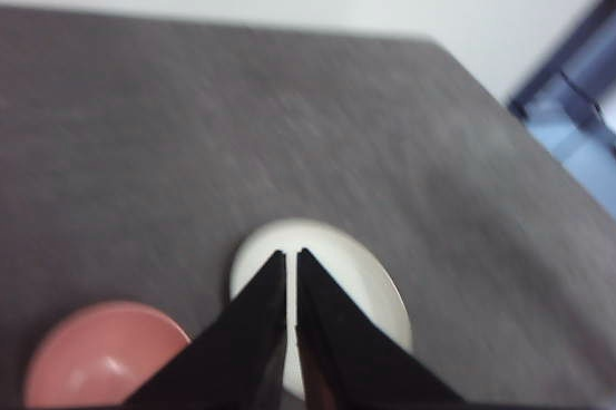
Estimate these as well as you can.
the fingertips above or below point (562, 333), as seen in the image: above
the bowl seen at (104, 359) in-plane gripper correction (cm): left by 15.7, then down by 24.4
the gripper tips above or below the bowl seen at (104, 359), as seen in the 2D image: above
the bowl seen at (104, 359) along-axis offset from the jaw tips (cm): 22.6
